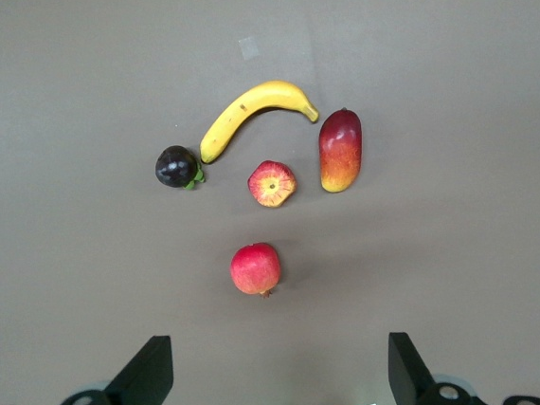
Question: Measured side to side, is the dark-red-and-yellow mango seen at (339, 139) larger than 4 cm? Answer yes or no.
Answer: Yes

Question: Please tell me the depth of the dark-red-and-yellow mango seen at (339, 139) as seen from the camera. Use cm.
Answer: 51.9 cm

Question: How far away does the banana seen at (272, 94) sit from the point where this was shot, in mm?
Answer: 528 mm

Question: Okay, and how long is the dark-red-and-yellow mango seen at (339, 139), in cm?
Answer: 11.7 cm

